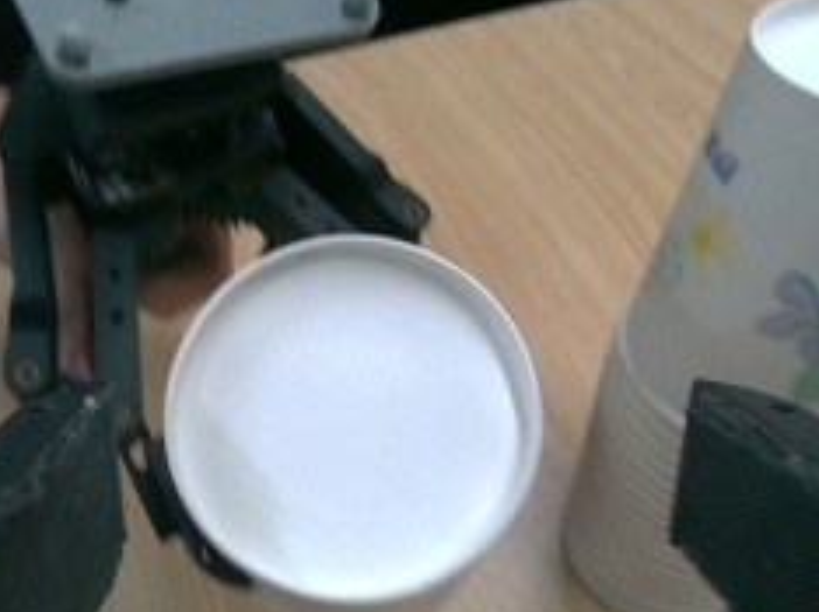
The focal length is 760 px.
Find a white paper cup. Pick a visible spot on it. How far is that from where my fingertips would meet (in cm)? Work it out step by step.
Where the fingertips would meet: at (391, 424), depth ≈ 11.2 cm
White paper cup: at (355, 410), depth ≈ 12.3 cm
Forward = object depth - fingertip depth = 12.3 - 11.2 = 1.1 cm
Right of the fingertips ≈ -0.5 cm
Down from the fingertips ≈ -0.2 cm
Total distance = sqrt(forward^2 + right^2 + down^2) = sqrt(1.1^2 + (-0.5)^2 + (-0.2)^2) = 1.2 cm
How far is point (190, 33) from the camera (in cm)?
15.4
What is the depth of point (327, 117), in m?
0.200
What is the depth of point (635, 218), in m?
0.378
